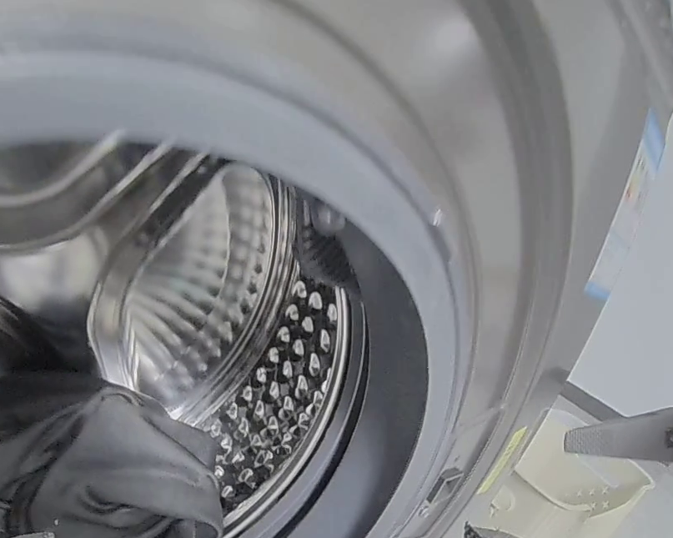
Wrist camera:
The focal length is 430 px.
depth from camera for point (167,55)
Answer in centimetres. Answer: 7.3
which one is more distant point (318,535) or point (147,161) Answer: point (147,161)
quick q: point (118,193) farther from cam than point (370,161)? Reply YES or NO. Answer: YES
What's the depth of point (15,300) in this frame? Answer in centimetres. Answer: 30.8
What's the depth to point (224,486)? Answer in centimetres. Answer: 29.4
